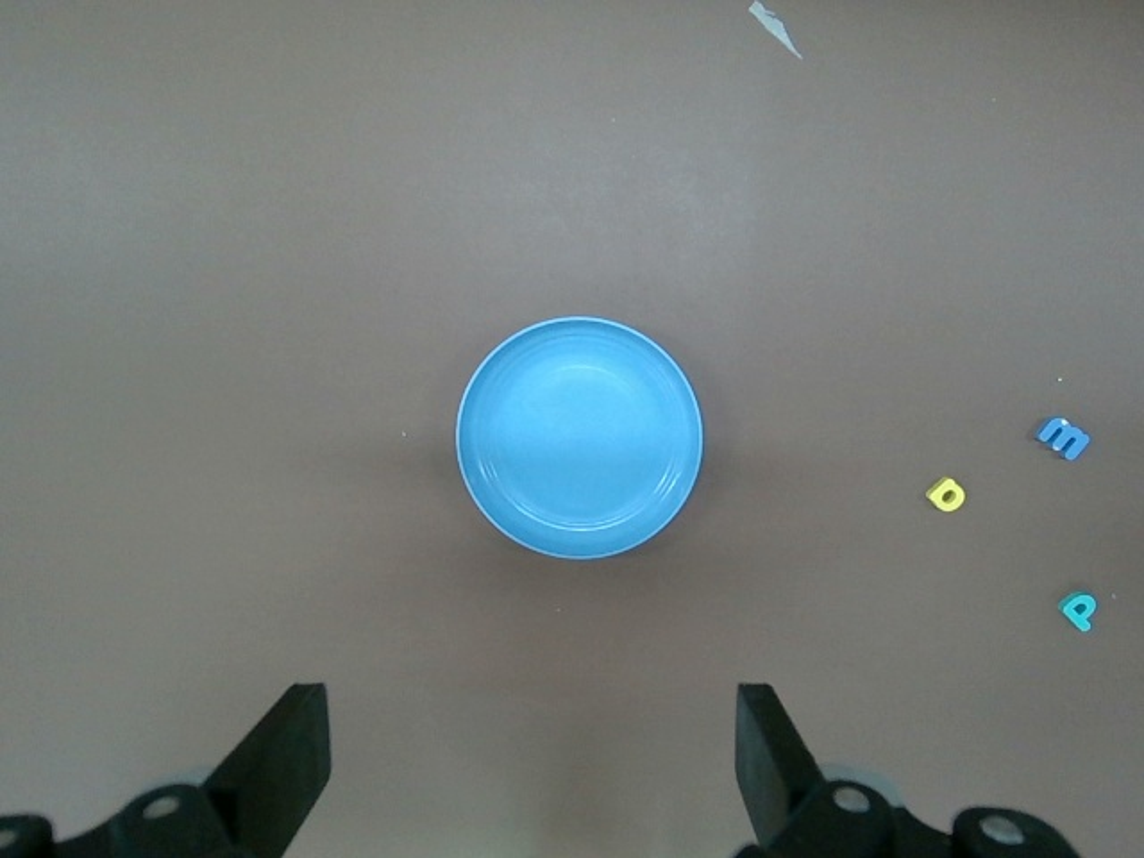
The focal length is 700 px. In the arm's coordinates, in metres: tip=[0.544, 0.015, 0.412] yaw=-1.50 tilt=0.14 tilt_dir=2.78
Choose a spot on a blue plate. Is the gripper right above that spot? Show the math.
Blue plate: at (581, 438)
Going straight down, the gripper lands at: (593, 406)
Offset right in the image ≈ -0.010 m
Offset up in the image ≈ -0.026 m
Image right, in the arm's axes = (cos(yaw), sin(yaw)) = (cos(-1.50), sin(-1.50)) = (0.071, -0.997)
Image up, in the arm's axes = (-sin(yaw), cos(yaw)) = (0.997, 0.071)
Move = offset right * image right + offset up * image up = -0.010 * (0.071, -0.997) + (-0.026) * (0.997, 0.071) = (-0.027, 0.008) m
Goal = tip + move = (0.544, 0.015) + (-0.027, 0.008) = (0.517, 0.023) m
Distance to move = sqrt((-0.027)^2 + 0.008^2) = 0.028 m
Lined up (within 0.02 m)? 0.028 >= 0.02, so no
